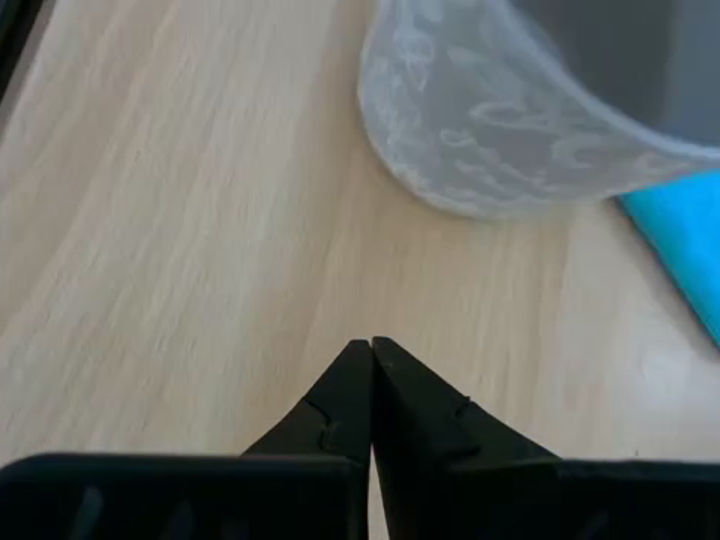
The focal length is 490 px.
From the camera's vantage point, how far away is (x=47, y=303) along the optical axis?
0.466ft

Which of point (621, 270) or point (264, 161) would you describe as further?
point (621, 270)

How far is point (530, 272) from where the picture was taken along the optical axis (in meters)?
0.184

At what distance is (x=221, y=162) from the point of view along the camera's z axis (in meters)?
0.160

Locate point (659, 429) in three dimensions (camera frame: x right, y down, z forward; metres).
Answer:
(0.144, 0.077, 0.242)

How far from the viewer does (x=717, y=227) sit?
24.4 cm

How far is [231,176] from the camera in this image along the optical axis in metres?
0.161

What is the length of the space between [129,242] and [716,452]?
286 millimetres

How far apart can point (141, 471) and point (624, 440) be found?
25.7cm

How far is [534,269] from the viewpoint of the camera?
0.185 m

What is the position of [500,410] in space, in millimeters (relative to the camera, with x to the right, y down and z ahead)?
(49, 49, 173)

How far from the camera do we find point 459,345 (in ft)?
0.569

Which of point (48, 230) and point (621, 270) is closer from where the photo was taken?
point (48, 230)

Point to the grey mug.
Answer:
(518, 122)

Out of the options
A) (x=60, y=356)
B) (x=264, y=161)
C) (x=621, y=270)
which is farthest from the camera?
(x=621, y=270)

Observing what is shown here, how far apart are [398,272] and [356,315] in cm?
2.2

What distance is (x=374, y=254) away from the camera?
0.170 metres

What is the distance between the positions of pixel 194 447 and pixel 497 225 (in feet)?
0.428
